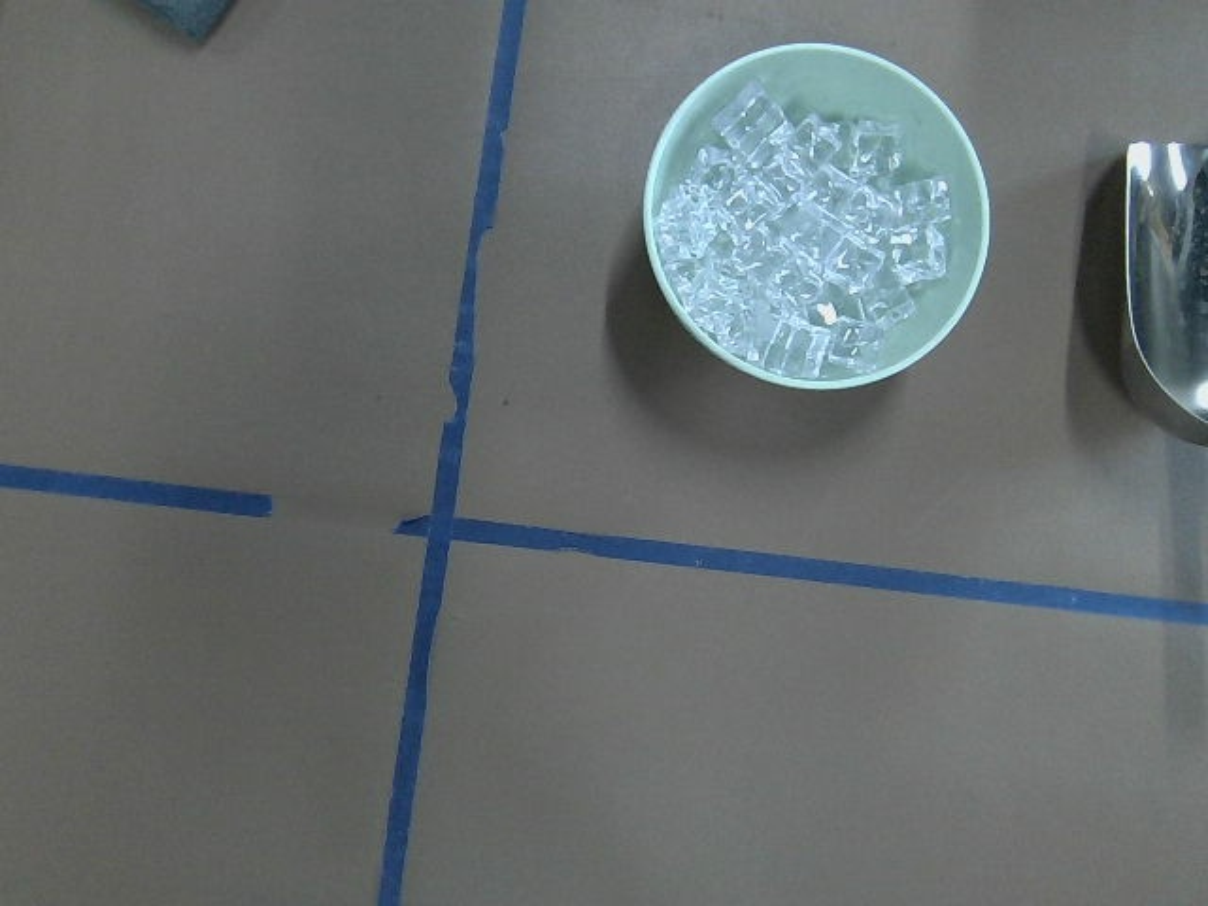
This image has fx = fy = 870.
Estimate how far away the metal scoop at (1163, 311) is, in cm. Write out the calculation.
Actual span ≈ 13.0 cm
Opposite edges: (1163, 144), (1163, 427)
Apparent span = 427 - 144 = 283 px
Distance = focal length × actual span / apparent span = 870 × 13.0 / 283 = 40.0 cm
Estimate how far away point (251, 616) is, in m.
0.369
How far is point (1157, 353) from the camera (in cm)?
37.3
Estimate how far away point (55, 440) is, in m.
0.368
